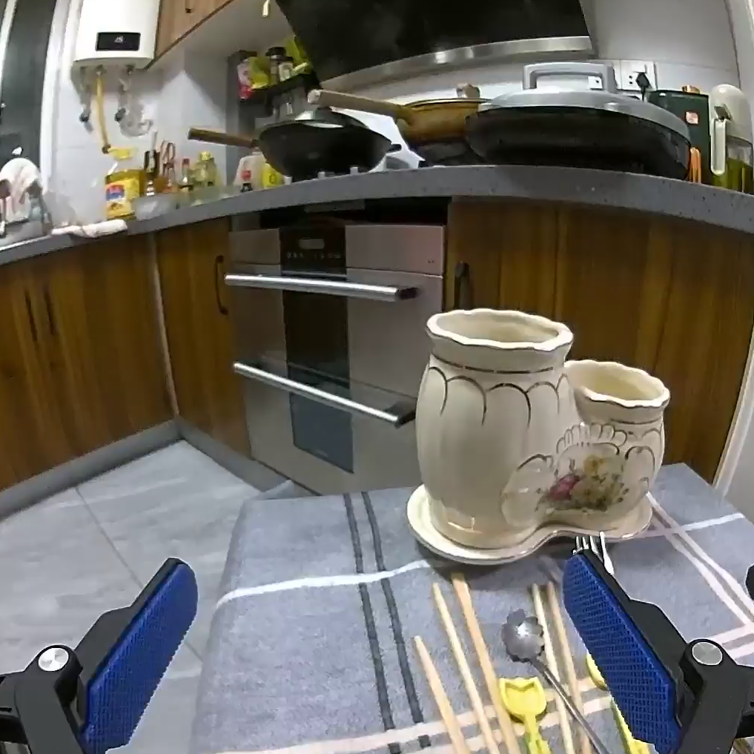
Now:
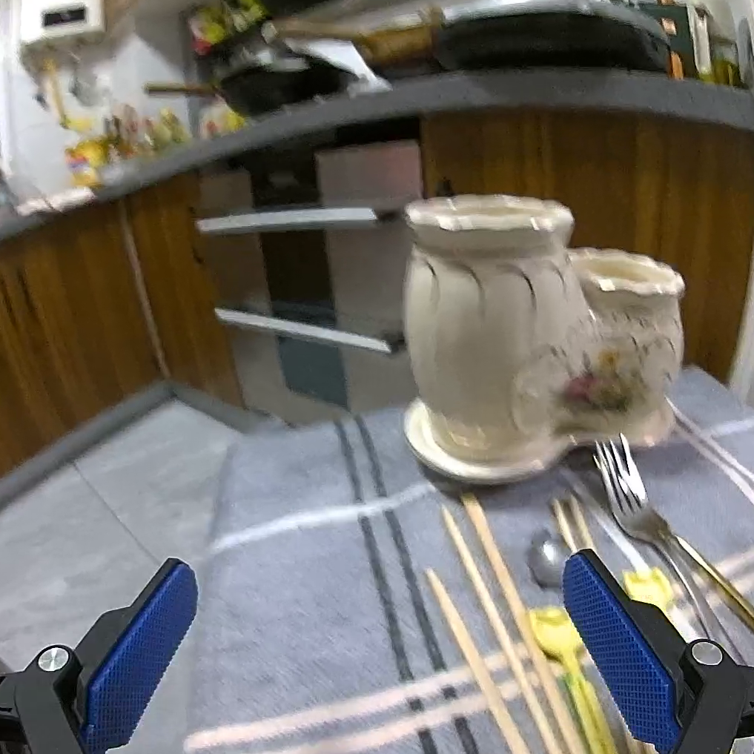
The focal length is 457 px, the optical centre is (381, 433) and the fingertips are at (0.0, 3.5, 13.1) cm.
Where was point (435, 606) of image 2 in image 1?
[419, 668]
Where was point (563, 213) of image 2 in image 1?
[564, 333]
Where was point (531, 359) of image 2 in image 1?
[522, 462]
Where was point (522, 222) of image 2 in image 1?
[526, 342]
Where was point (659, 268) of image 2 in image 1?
[650, 378]
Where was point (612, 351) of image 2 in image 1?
[596, 457]
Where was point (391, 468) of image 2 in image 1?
[391, 543]
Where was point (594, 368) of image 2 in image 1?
[579, 472]
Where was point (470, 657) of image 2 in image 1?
[445, 714]
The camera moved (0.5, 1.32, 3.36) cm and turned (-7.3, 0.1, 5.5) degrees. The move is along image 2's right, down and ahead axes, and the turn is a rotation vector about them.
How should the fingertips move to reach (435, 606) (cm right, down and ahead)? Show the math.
Same point in image 1: (419, 668)
Lens distortion: too large to triangulate
Estimated depth ≈ 20.0 cm
Right of the camera ≈ 2.5 cm
Down from the camera ≈ 8.0 cm
Offset = (right, down, depth) - fingertips = (2.5, 8.0, 20.0) - (0.0, 3.5, 13.1) = (2.5, 4.5, 6.9) cm
Would closing now pinch that exact spot? no
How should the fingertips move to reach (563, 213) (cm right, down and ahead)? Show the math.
Same point in image 1: (564, 333)
Lens distortion: too large to triangulate
Estimated depth ≈ 19.2 cm
Right of the camera ≈ 8.9 cm
Down from the camera ≈ -10.7 cm
Offset = (right, down, depth) - fingertips = (8.9, -10.7, 19.2) - (0.0, 3.5, 13.1) = (8.9, -14.2, 6.1) cm
Would closing now pinch that exact spot? no
